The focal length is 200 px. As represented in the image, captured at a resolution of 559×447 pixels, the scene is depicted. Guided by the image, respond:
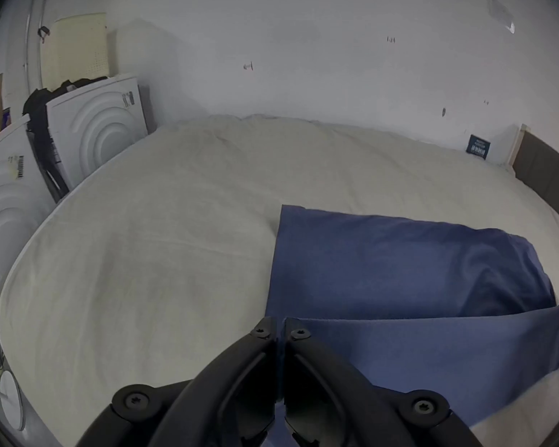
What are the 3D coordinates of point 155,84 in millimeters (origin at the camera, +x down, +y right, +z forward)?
(-808, -724, 873)

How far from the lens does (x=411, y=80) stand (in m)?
0.672

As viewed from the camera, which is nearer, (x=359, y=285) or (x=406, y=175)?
(x=359, y=285)

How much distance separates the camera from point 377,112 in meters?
0.816

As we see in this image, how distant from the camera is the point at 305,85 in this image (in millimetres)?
808

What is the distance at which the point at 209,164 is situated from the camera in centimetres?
46.7

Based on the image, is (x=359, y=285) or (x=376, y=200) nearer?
(x=359, y=285)

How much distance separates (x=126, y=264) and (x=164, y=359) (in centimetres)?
16.0

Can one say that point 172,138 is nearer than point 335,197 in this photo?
No

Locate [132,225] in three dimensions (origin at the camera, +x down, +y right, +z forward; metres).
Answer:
(0.002, -0.265, 0.308)

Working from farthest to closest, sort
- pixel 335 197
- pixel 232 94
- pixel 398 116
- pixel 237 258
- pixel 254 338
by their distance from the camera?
pixel 232 94 > pixel 398 116 > pixel 335 197 > pixel 237 258 > pixel 254 338

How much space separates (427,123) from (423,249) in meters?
0.918

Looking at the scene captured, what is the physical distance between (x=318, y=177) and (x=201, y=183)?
0.242 m

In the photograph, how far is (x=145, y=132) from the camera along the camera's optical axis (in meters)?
0.935

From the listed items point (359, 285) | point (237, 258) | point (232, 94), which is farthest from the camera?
point (232, 94)

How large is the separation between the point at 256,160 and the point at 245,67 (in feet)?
2.241

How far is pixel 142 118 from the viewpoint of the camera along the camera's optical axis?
34.47 inches

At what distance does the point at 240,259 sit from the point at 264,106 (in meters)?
0.902

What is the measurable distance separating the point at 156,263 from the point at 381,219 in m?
0.344

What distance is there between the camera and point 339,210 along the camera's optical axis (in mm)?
334

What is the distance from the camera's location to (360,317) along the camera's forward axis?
0.649ft

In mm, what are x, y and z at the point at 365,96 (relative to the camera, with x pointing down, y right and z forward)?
(-595, 395, 783)

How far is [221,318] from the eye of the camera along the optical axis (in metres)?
0.201
